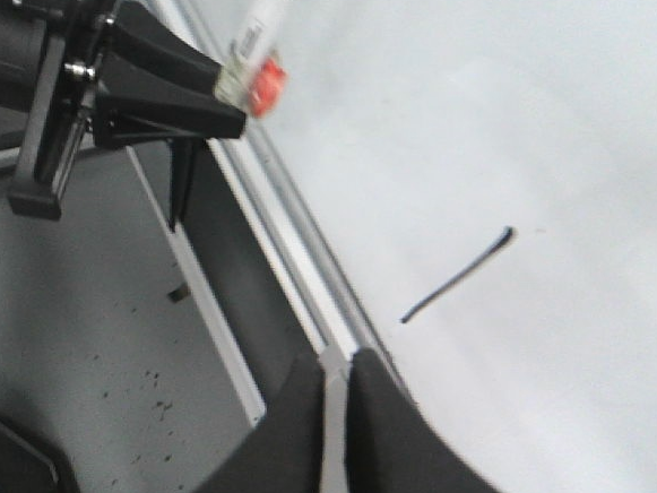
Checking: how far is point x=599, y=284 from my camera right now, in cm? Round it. 21
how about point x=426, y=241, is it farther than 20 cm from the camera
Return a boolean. True
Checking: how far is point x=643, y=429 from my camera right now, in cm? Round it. 21
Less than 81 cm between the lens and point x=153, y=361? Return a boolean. False
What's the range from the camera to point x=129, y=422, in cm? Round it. 108
